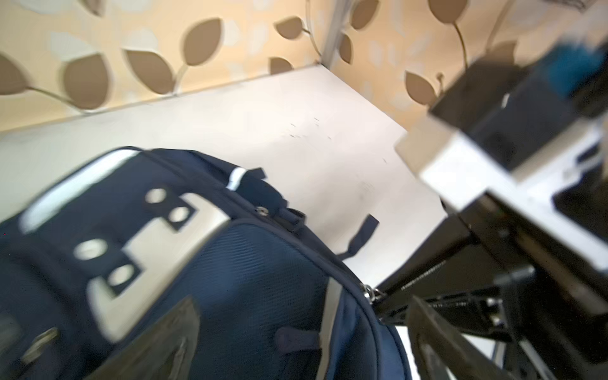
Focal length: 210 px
> Do I correct left or right to get aligned with the bag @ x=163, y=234?
(1) left (2) right
(1)
> In the approach direction, what's the distance between the fingertips and the bag?
(1) 1.8 inches (2) 2.7 inches (3) 4.1 inches
(3)
